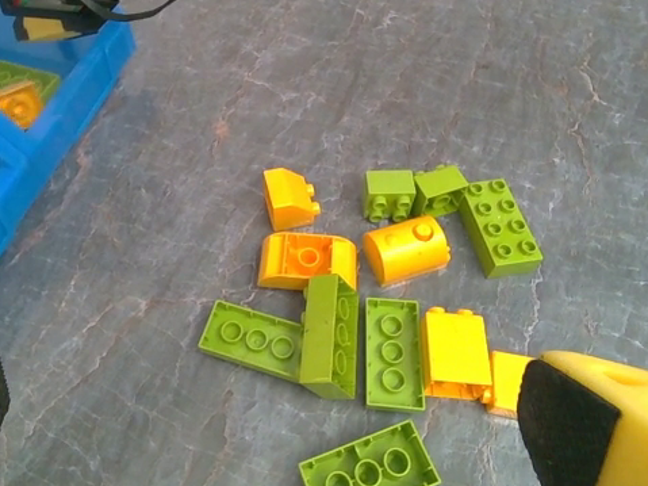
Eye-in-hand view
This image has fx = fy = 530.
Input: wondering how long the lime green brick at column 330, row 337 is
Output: About 6.8 centimetres.
